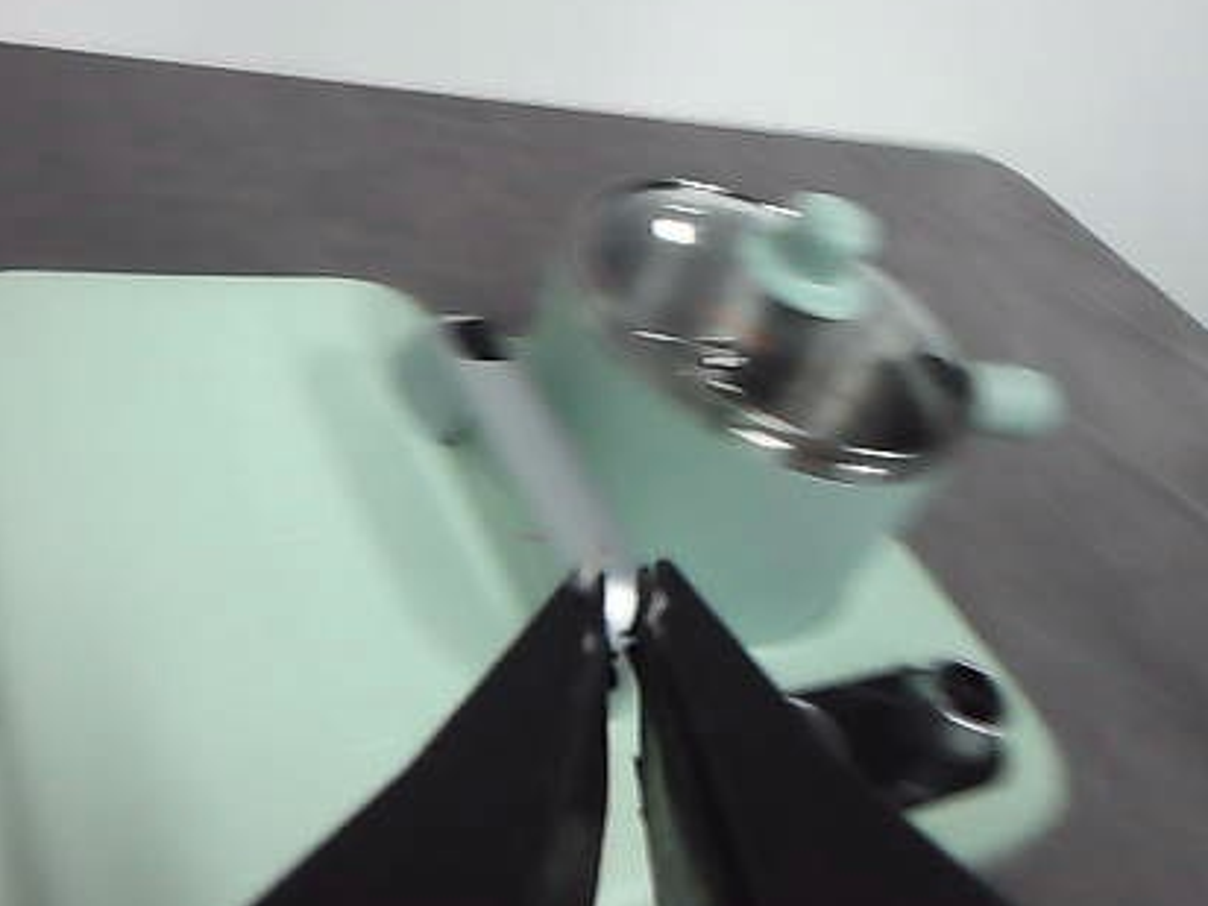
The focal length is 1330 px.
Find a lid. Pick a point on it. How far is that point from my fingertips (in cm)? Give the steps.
Where the fingertips would meet: pixel (634, 608), depth: about 12.3 cm
Lid: pixel (755, 309), depth: about 45.9 cm
Ahead = object depth - fingertip depth = 45.9 - 12.3 = 33.6 cm
Right of the fingertips: about 4.4 cm
Down from the fingertips: about -2.2 cm
Distance = sqrt(ahead^2 + right^2 + down^2) = sqrt(33.6^2 + 4.4^2 + (-2.2)^2) = 34.0 cm
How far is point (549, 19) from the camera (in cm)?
86.1
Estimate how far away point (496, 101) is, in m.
0.874
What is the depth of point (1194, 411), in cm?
90.1
